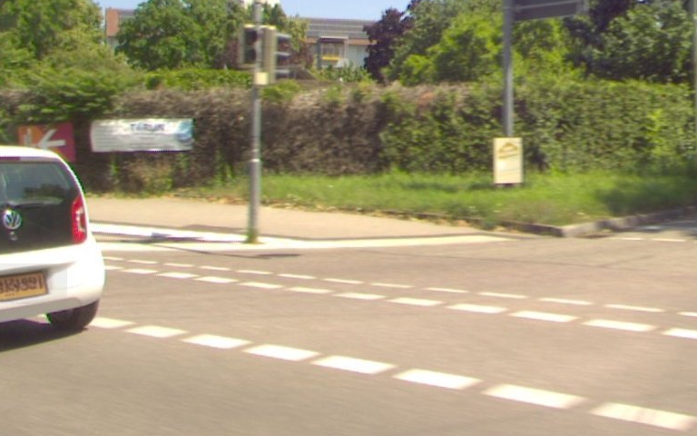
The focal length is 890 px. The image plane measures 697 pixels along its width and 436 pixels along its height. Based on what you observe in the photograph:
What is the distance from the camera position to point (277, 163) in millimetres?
20834

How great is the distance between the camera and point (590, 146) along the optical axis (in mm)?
22464

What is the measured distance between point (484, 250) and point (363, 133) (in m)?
8.56

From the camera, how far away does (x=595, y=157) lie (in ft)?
74.3

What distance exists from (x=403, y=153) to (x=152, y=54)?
57786mm

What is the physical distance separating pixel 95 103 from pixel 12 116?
8.05 ft

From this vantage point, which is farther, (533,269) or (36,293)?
(533,269)

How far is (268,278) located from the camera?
1051 cm

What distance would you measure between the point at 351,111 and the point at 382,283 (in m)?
11.4

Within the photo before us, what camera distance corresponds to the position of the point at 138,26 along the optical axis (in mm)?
78159

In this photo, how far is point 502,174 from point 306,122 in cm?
537

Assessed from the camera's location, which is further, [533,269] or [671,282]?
[533,269]

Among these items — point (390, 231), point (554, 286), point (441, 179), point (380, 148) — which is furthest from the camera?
point (380, 148)

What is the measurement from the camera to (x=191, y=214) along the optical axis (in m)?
17.6

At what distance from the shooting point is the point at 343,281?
10172 millimetres

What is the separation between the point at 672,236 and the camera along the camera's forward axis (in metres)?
13.4

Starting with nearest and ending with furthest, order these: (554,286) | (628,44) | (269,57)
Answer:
1. (554,286)
2. (269,57)
3. (628,44)

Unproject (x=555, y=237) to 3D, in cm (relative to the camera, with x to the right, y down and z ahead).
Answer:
(334, 33, 1414)

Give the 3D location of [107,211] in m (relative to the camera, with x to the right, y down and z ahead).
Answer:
(-1.73, -0.07, 7.05)

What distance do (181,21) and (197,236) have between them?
207 ft

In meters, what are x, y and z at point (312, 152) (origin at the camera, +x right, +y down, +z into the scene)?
(-0.77, -1.45, 20.68)

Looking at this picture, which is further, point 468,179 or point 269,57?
point 468,179

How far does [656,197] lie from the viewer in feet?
52.2
